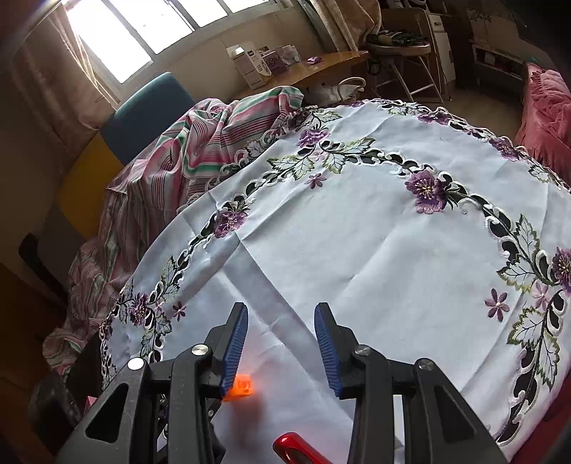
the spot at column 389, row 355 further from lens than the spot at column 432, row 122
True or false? false
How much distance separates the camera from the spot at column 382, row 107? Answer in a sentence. The depth is 12.8 inches.
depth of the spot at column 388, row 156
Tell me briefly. 10.1 inches or so.
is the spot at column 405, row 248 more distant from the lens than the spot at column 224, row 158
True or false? false
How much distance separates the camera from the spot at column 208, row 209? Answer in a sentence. The depth is 14.7 inches.
